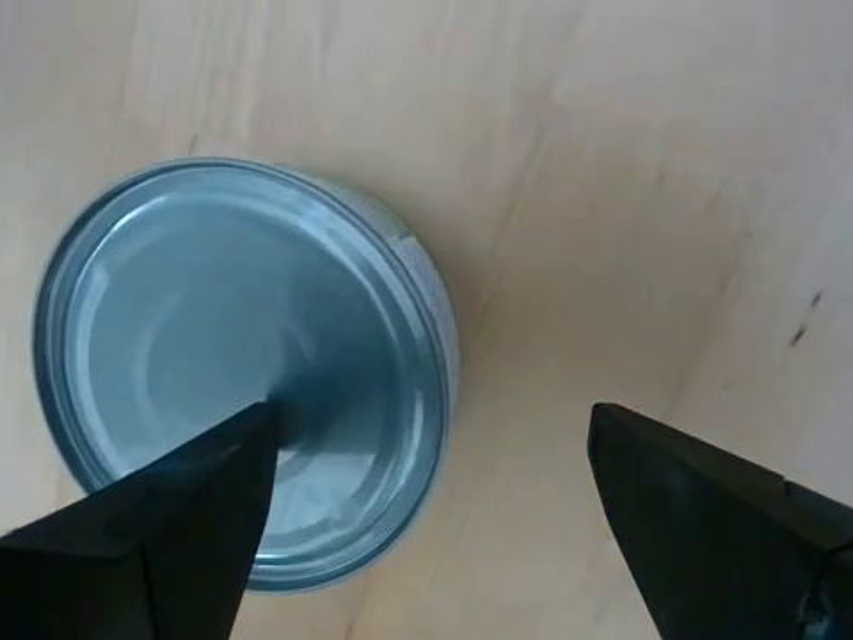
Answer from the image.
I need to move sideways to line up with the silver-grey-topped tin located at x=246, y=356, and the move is 1.2 inches left.
